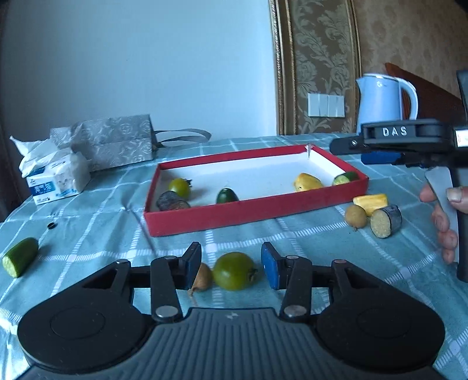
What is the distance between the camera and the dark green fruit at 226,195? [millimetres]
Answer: 253 mm
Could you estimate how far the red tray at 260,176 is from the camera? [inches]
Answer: 15.2 in
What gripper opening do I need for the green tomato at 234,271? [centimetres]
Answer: 3.6 cm
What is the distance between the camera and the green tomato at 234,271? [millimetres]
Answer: 165 mm
